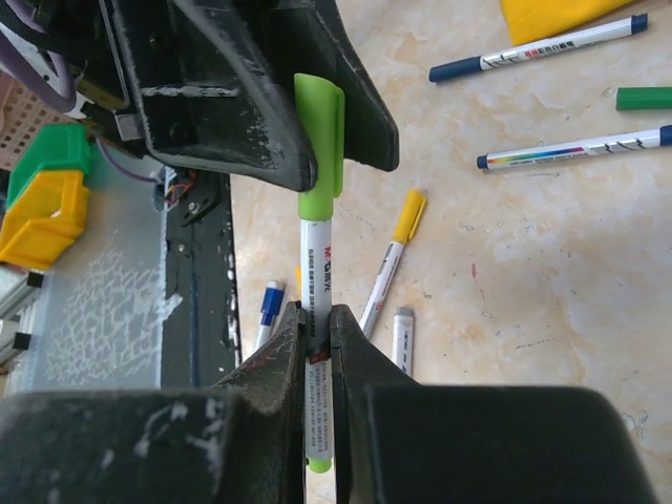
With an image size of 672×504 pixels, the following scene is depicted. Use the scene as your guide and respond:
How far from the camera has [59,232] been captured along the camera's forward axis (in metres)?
0.694

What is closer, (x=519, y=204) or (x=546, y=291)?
(x=546, y=291)

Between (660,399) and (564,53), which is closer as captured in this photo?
(660,399)

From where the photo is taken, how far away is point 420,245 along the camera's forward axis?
0.298 m

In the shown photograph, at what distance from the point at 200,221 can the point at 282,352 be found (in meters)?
0.426

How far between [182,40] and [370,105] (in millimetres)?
72

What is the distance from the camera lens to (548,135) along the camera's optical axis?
26.5cm

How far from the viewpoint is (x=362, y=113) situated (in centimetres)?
11.9

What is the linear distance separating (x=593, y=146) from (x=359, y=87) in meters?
0.186

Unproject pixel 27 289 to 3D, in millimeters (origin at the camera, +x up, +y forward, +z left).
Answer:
(-63, 756, 573)

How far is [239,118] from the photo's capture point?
4.76 inches

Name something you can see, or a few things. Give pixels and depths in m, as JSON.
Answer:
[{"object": "loose pens", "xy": [572, 150], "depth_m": 0.242}, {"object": "green-capped pen", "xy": [317, 272], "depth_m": 0.130}]

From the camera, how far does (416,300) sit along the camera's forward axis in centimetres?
28.6

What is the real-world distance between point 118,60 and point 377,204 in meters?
0.218

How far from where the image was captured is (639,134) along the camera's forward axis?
0.730ft

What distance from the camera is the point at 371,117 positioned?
0.383 feet

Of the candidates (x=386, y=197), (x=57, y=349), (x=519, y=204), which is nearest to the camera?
(x=519, y=204)

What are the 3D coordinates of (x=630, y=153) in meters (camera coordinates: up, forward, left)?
(0.058, 0.232, -0.168)
